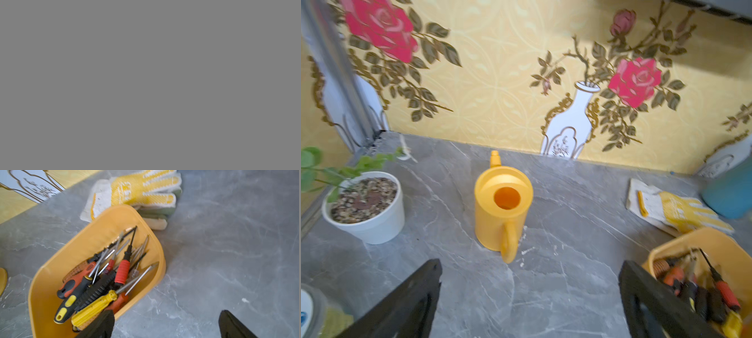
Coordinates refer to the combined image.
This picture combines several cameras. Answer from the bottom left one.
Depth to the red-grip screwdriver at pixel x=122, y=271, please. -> 21.5 centimetres
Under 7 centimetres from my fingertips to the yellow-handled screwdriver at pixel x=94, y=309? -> no
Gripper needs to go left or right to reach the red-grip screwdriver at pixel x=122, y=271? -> left
